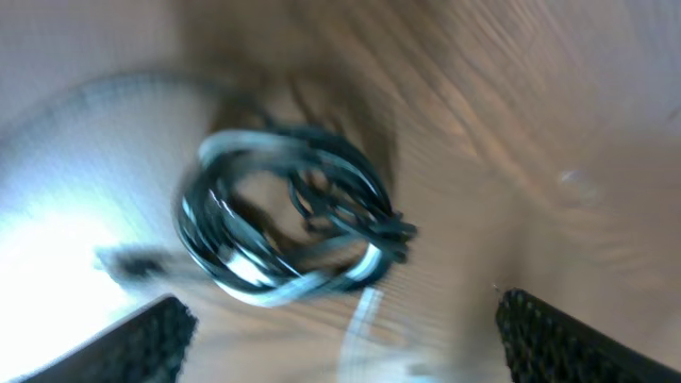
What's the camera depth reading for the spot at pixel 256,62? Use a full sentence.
The scene depth at the spot at pixel 256,62 is 18.7 cm.
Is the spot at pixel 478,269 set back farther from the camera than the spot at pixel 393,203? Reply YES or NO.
YES
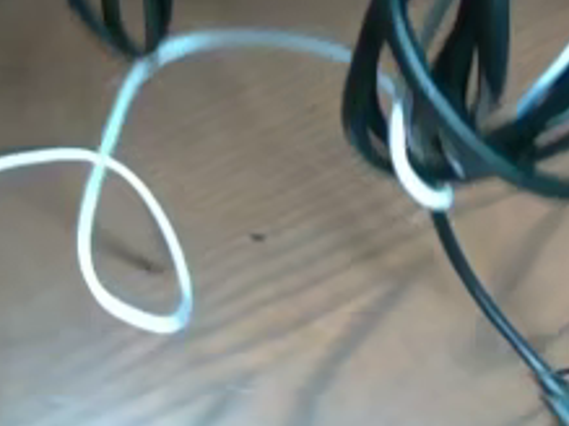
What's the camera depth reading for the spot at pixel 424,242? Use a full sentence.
The scene depth at the spot at pixel 424,242 is 37.2 cm.
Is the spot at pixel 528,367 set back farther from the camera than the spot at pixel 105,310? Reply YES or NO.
YES
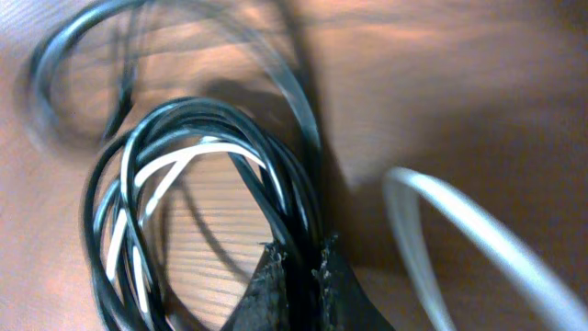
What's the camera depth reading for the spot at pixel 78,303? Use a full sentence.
The scene depth at the spot at pixel 78,303 is 19.1 cm.
